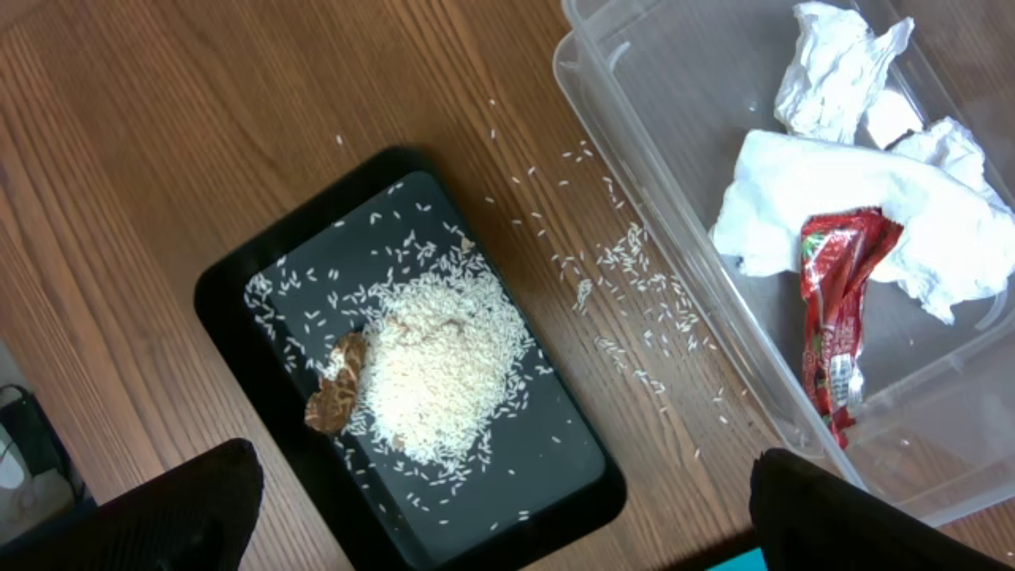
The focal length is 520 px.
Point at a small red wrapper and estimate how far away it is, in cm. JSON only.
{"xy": [847, 240], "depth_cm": 29.5}
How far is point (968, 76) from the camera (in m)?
0.314
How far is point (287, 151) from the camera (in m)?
0.362
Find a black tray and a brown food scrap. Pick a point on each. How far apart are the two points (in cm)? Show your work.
Black tray: at (562, 484), depth ~ 36.0 cm
Brown food scrap: at (333, 402), depth ~ 34.8 cm
Difference in the image plane ~ 16.7 cm
Depth difference = 36.0 - 34.8 = 1.2 cm
Total distance = sqrt(difference in the image plane**2 + depth difference**2) = sqrt(16.7**2 + 1.2**2) = 16.7 cm
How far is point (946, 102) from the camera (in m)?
0.317
